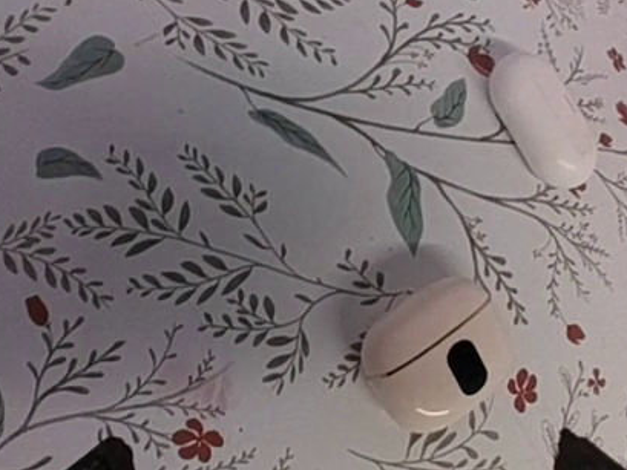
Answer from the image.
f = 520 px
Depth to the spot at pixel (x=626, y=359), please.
Close to 217 mm.

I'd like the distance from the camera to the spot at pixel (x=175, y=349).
Somewhere near 158 mm.

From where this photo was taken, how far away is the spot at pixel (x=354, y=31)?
It's about 209 mm away.

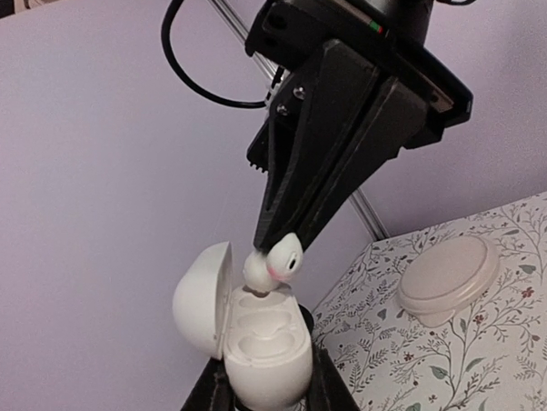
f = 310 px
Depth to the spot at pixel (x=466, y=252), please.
Close to 429 mm.

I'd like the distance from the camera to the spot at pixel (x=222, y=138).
Somewhere near 654 mm.

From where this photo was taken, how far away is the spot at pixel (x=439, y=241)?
It's about 572 mm away.

